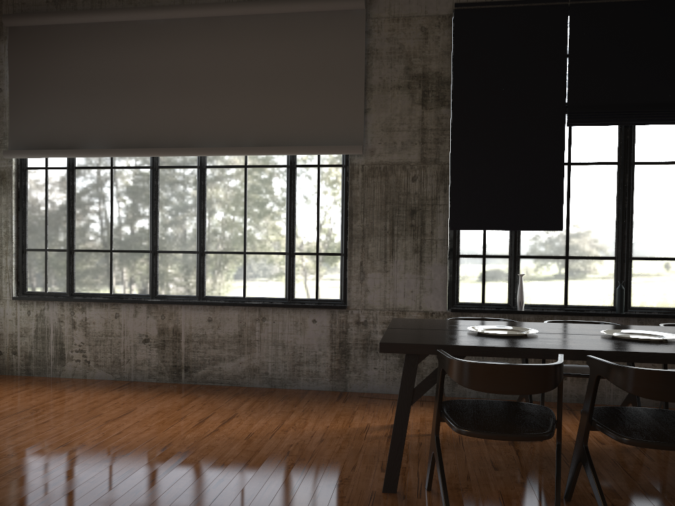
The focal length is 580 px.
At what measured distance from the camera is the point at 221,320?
699 centimetres

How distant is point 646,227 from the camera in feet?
20.9

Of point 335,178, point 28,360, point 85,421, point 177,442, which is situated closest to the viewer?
point 177,442

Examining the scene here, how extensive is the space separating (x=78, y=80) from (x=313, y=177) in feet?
10.3

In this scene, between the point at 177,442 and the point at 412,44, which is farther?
the point at 412,44

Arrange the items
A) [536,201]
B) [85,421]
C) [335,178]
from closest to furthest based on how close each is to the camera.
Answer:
[85,421], [536,201], [335,178]

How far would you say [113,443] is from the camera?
189 inches

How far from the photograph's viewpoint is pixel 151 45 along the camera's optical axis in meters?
6.99

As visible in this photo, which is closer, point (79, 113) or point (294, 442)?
point (294, 442)

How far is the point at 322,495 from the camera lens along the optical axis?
383 centimetres

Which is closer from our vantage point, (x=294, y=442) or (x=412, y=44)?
(x=294, y=442)

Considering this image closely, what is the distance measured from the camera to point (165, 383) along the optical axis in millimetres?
7066

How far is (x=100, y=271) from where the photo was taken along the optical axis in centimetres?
732

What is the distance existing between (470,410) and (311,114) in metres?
4.19

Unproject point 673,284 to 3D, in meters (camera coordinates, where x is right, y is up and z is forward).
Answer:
(3.64, -0.14, 6.33)

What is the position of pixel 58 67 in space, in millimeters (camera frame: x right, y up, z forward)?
(-3424, 2513, 7182)

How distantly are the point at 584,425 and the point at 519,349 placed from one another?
1.93ft

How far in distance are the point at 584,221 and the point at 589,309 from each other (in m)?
0.98

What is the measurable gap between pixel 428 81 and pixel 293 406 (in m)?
3.87

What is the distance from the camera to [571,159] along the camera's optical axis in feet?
21.2

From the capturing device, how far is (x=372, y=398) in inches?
254

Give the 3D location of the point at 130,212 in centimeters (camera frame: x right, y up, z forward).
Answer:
(-256, 74, 724)

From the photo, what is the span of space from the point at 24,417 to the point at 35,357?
2038 mm
